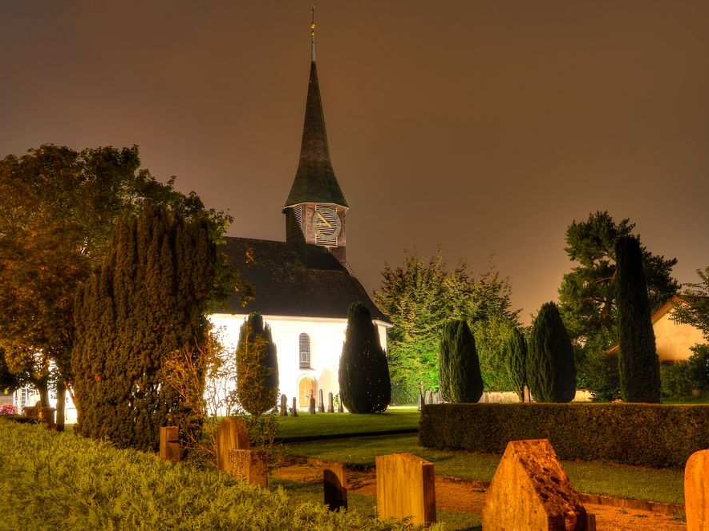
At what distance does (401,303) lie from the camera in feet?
169

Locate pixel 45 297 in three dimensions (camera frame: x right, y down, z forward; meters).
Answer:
(-7.21, 0.75, 15.61)

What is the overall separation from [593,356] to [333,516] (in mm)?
39969

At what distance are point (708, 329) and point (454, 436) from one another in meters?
19.9

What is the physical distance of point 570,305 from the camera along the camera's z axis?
156 ft

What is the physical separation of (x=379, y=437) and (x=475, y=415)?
18.2 ft

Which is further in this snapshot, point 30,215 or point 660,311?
point 660,311

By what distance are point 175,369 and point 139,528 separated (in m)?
7.90

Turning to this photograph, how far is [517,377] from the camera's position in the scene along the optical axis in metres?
33.4

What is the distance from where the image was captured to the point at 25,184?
17675 millimetres

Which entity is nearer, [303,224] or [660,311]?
[660,311]

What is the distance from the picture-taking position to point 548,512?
286cm

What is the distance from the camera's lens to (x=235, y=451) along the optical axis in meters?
5.76

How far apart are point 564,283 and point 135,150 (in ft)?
119

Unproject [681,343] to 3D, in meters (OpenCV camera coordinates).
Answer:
(17.56, 4.18, 36.93)

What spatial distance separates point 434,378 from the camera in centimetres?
4908

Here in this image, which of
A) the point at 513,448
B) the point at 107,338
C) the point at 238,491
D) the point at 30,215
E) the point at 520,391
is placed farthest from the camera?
the point at 520,391

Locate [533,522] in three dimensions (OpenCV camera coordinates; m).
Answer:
(0.76, 1.09, 2.90)

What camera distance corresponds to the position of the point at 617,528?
8.56 m

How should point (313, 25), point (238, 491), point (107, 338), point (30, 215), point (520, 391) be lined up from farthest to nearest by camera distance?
point (313, 25) > point (520, 391) > point (30, 215) > point (107, 338) > point (238, 491)

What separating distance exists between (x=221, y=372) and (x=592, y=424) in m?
8.05

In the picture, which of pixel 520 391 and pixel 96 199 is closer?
pixel 96 199

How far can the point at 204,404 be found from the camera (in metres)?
11.5
